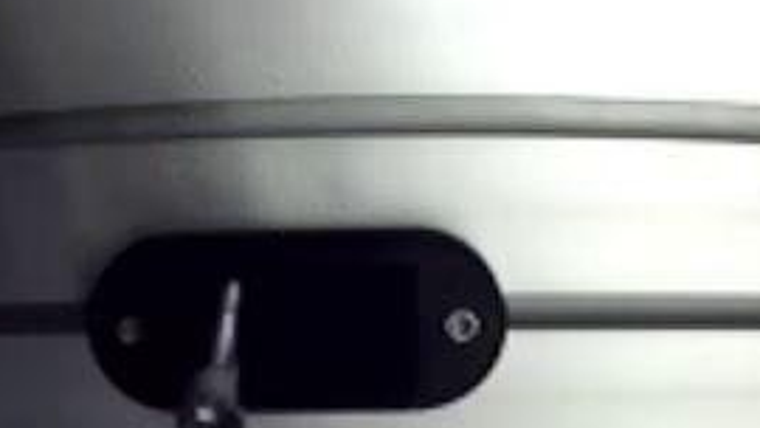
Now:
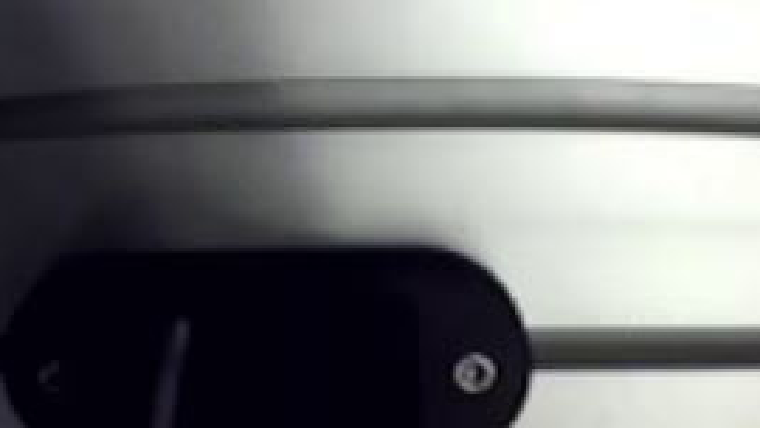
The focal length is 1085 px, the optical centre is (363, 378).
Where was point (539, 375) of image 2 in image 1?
[511, 332]
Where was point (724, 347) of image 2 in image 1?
[668, 315]
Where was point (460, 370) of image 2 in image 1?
[450, 322]
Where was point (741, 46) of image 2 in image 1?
[672, 68]
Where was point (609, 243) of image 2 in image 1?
[570, 227]
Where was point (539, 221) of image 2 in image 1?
[513, 209]
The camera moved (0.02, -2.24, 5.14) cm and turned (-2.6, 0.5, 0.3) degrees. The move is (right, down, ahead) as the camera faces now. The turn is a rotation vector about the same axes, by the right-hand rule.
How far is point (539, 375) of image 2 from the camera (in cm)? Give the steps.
Match in image 1: (511, 332)
Lens distortion: small
Corrected for the turn = (511, 332) rotated by (2.6, -0.5, -0.3) degrees = (501, 282)
Parallax in y = 282 − 375 = -93 px
Pixels from centre = 282 − 378 = -96 px
Depth = (focal length × move down − pixels from centre × move ahead) ÷ parallax = (1085 × (-2.24) − (-96) × 5.14) ÷ (-93) = (-2430.4 − (-493.44)) ÷ (-93) = -1936.96 ÷ (-93) = 20.8 cm
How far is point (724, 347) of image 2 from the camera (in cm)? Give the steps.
Match in image 1: (668, 315)
Lens distortion: too large to triangulate
Depth by eye ≈ 21.7 cm
